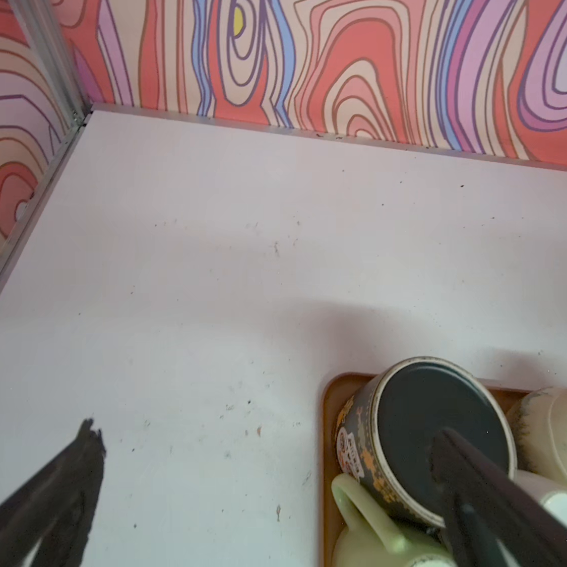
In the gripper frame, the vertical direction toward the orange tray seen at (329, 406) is down.
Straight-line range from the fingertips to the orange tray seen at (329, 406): 27.0 cm.
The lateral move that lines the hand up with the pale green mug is 7.9 cm right.
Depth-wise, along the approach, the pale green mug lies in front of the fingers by 6.8 cm.
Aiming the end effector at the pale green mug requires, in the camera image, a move down.
